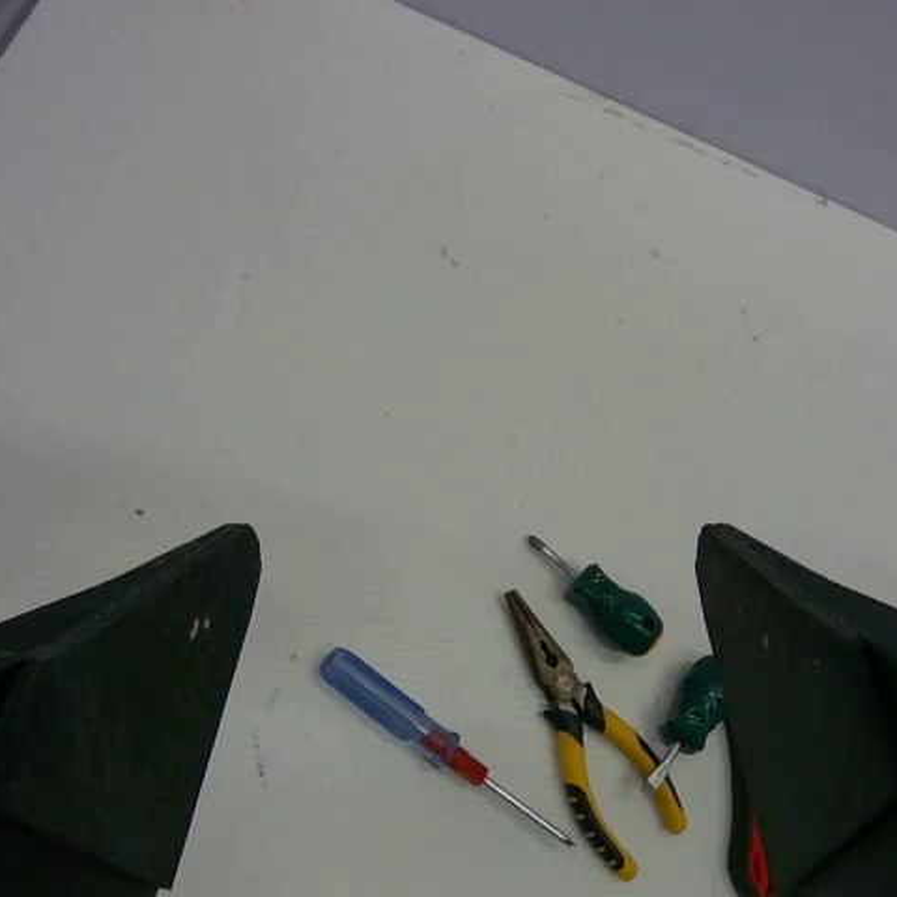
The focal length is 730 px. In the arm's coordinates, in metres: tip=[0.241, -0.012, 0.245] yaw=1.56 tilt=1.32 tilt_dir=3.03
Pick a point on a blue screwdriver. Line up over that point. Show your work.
Blue screwdriver: pixel (363, 686)
Where the gripper would land: (313, 682)
Offset right in the picture ≈ 0.024 m
Offset up in the picture ≈ -0.003 m
Picture right, in the arm's axes = (cos(yaw), sin(yaw)) = (cos(1.56), sin(1.56)) = (0.011, 1.000)
Picture up, in the arm's axes = (-sin(yaw), cos(yaw)) = (-1.000, 0.011)
Move = offset right * picture right + offset up * picture up = 0.024 * (0.011, 1.000) + (-0.003) * (-1.000, 0.011) = (0.003, 0.024) m
Target = tip + move = (0.241, -0.012) + (0.003, 0.024) = (0.244, 0.012) m
Distance to move = sqrt(0.003^2 + 0.024^2) = 0.024 m
Already lined up (within 0.02 m)? 0.024 >= 0.02, so no
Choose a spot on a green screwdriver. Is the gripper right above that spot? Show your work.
Green screwdriver: pixel (621, 615)
Where the gripper would land: (313, 682)
Offset right in the picture ≈ 0.168 m
Offset up in the picture ≈ 0.041 m
Picture right, in the arm's axes = (cos(yaw), sin(yaw)) = (cos(1.56), sin(1.56)) = (0.011, 1.000)
Picture up, in the arm's axes = (-sin(yaw), cos(yaw)) = (-1.000, 0.011)
Move = offset right * picture right + offset up * picture up = 0.168 * (0.011, 1.000) + 0.041 * (-1.000, 0.011) = (-0.039, 0.168) m
Target = tip + move = (0.241, -0.012) + (-0.039, 0.168) = (0.202, 0.156) m
Distance to move = sqrt((-0.039)^2 + 0.168^2) = 0.172 m
Lined up (within 0.02 m)? 0.172 >= 0.02, so no
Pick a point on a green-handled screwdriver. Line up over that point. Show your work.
Green-handled screwdriver: pixel (699, 711)
Where the gripper would land: (313, 682)
Offset right in the picture ≈ 0.216 m
Offset up in the picture ≈ -0.011 m
Picture right, in the arm's axes = (cos(yaw), sin(yaw)) = (cos(1.56), sin(1.56)) = (0.011, 1.000)
Picture up, in the arm's axes = (-sin(yaw), cos(yaw)) = (-1.000, 0.011)
Move = offset right * picture right + offset up * picture up = 0.216 * (0.011, 1.000) + (-0.011) * (-1.000, 0.011) = (0.013, 0.216) m
Target = tip + move = (0.241, -0.012) + (0.013, 0.216) = (0.254, 0.204) m
Distance to move = sqrt(0.013^2 + 0.216^2) = 0.216 m
Already lined up (within 0.02 m)? 0.216 >= 0.02, so no
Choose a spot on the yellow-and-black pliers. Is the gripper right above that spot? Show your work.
Yellow-and-black pliers: pixel (576, 705)
Where the gripper would land: (313, 682)
Offset right in the picture ≈ 0.145 m
Offset up in the picture ≈ -0.007 m
Picture right, in the arm's axes = (cos(yaw), sin(yaw)) = (cos(1.56), sin(1.56)) = (0.011, 1.000)
Picture up, in the arm's axes = (-sin(yaw), cos(yaw)) = (-1.000, 0.011)
Move = offset right * picture right + offset up * picture up = 0.145 * (0.011, 1.000) + (-0.007) * (-1.000, 0.011) = (0.009, 0.145) m
Target = tip + move = (0.241, -0.012) + (0.009, 0.145) = (0.250, 0.133) m
Distance to move = sqrt(0.009^2 + 0.145^2) = 0.145 m
Lined up (within 0.02 m)? 0.145 >= 0.02, so no
